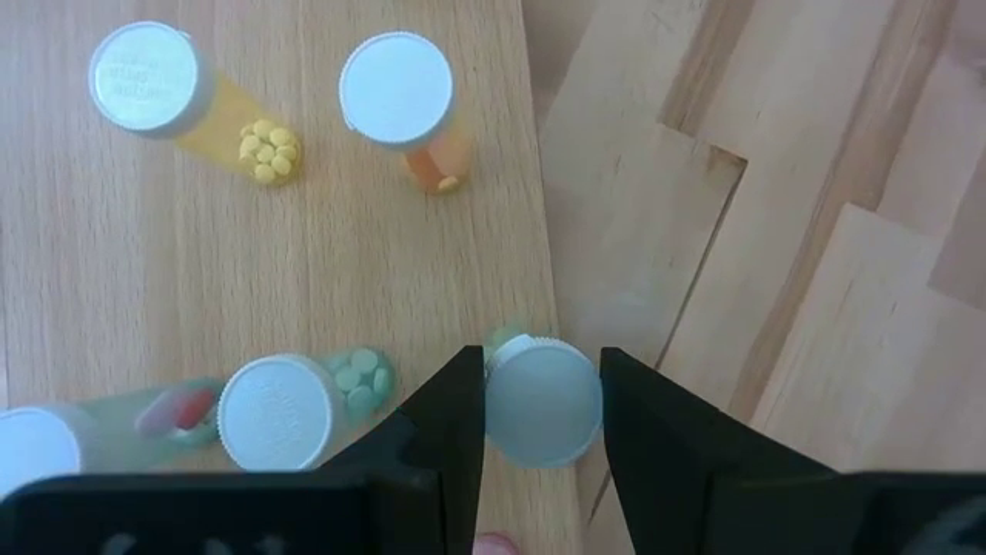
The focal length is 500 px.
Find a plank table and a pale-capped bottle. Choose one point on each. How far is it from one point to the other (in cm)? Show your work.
Plank table: pixel (801, 232), depth ≈ 20.8 cm
Pale-capped bottle: pixel (539, 403), depth ≈ 10.3 cm
Difference in the image plane ≈ 12.8 cm
Depth difference = 20.8 - 10.3 = 10.5 cm
Total distance = √(difference in the image plane² + depth difference²) = √(12.8² + 10.5²) = 16.6 cm
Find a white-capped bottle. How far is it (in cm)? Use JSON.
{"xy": [147, 77], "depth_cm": 11.3}
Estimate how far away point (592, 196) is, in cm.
21.3
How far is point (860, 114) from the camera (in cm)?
20.9
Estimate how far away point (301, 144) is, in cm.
17.4
